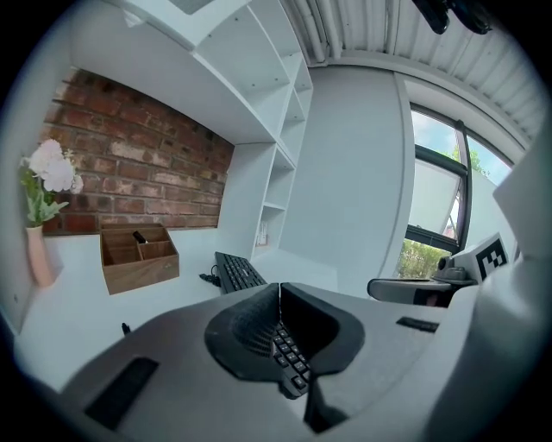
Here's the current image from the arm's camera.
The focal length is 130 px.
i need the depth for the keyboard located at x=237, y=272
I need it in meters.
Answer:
0.364 meters.
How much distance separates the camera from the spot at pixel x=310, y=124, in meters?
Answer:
1.032 meters.
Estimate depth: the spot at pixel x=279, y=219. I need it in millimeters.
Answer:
788 millimeters.
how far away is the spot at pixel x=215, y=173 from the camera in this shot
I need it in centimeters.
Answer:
62.1 centimeters.
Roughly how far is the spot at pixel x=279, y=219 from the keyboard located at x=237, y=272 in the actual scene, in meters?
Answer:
0.472 meters.
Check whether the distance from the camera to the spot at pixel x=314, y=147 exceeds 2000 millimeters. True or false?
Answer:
False.
